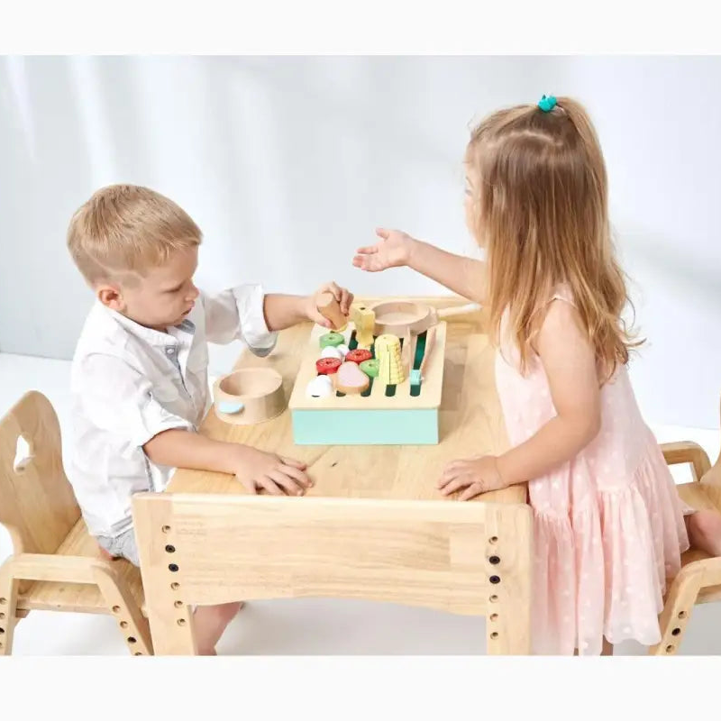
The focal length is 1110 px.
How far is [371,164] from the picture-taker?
2.32 meters

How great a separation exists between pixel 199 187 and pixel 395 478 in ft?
4.12

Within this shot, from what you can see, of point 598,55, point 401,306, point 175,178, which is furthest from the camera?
point 175,178

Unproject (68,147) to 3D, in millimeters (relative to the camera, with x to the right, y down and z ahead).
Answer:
(-662, -485, 2532)

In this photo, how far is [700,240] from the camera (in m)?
2.16

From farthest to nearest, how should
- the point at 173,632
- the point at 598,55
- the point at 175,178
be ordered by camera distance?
1. the point at 175,178
2. the point at 598,55
3. the point at 173,632

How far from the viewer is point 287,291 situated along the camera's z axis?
252cm

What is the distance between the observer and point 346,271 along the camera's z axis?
8.04 feet

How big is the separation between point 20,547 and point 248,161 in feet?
3.64

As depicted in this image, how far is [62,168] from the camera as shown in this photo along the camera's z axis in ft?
8.41

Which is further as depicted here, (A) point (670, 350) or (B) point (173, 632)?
(A) point (670, 350)

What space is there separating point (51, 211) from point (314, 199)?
676 mm

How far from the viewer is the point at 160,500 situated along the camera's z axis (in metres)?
1.34

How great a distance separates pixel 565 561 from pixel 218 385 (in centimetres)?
54

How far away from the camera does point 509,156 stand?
133 centimetres

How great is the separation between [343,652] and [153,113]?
1260 millimetres

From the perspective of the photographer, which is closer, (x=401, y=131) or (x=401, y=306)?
(x=401, y=306)

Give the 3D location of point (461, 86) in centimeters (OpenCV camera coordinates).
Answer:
(20, -54, 217)

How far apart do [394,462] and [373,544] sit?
14 centimetres

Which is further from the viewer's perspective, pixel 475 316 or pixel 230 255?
pixel 230 255

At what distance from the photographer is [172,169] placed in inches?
96.9

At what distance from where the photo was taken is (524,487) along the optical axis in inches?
54.8

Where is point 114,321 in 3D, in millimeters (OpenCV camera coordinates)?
(-337, -54, 1528)
